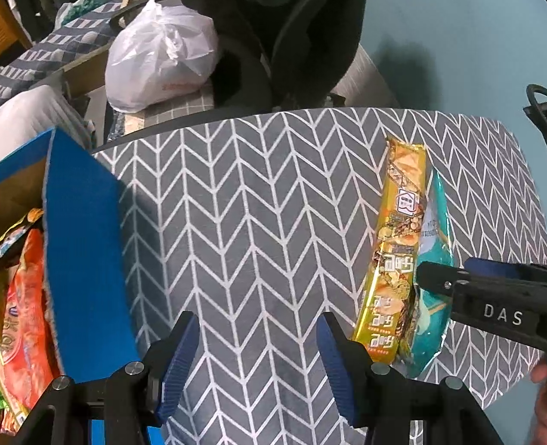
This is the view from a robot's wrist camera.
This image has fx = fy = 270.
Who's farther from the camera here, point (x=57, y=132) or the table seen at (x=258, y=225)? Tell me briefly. the table seen at (x=258, y=225)
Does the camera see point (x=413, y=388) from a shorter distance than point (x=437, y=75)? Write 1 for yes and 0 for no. 1
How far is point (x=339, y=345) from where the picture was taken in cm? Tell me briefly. Close to 8.7 centimeters.
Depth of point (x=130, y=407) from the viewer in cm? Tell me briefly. 5.0 centimeters or so.
